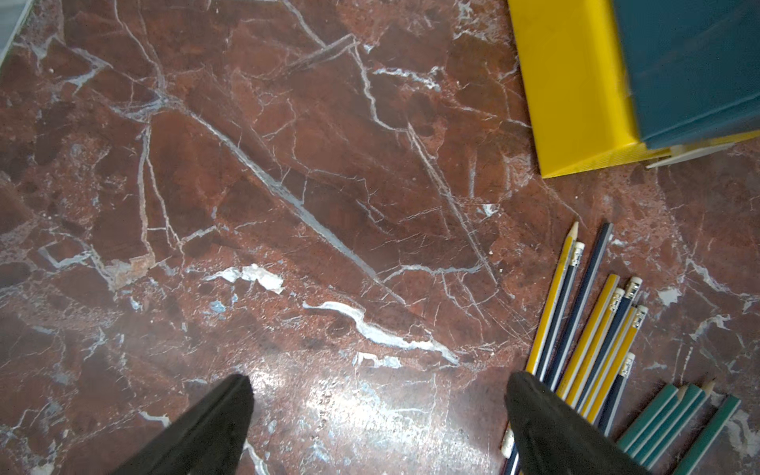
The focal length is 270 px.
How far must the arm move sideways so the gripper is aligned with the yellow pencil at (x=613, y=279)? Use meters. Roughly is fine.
0.19 m to the right, more or less.
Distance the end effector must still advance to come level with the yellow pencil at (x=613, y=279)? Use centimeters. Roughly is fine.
12 cm along the approach axis.
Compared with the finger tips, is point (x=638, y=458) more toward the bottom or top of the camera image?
Point (x=638, y=458) is nearer the bottom of the camera image than the finger tips.
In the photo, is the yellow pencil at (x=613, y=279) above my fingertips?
Yes.
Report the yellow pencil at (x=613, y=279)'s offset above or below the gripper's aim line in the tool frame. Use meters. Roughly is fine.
Move 0.04 m down.
